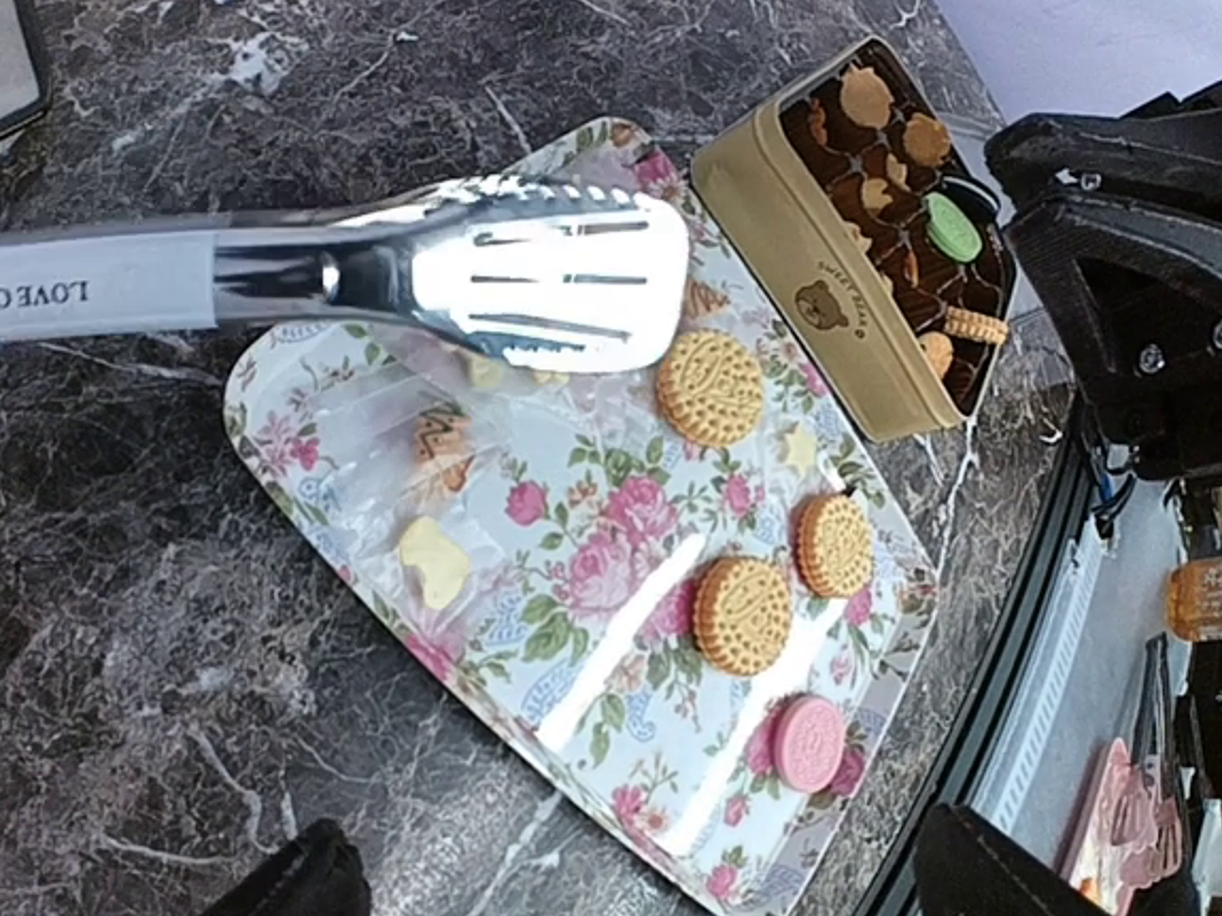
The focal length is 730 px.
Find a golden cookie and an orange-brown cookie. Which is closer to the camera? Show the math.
Golden cookie: pixel (710, 385), depth: about 28.3 cm
Orange-brown cookie: pixel (832, 526), depth: about 32.0 cm
Compare the depths: 28.3 < 32.0
Answer: golden cookie
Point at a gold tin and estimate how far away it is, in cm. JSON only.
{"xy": [753, 179], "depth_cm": 30.1}
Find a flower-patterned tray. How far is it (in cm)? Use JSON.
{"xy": [583, 515], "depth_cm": 25.5}
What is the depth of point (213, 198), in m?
0.20
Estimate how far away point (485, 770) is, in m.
0.22
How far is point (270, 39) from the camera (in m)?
0.21
